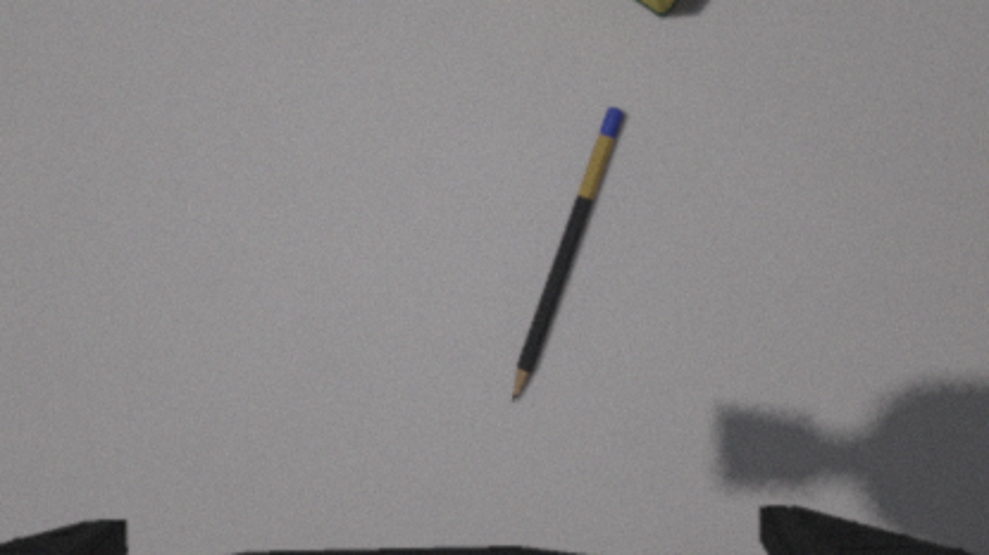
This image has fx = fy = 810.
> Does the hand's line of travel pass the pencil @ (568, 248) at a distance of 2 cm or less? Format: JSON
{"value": false}
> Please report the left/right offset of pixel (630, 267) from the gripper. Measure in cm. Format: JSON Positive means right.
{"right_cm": 5.6}
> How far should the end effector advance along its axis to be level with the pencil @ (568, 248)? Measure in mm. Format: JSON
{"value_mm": 210}
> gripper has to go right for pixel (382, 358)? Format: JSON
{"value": false}
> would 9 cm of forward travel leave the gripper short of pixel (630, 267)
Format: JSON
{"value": true}
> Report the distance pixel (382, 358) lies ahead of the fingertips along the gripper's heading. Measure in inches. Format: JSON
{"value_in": 8.9}
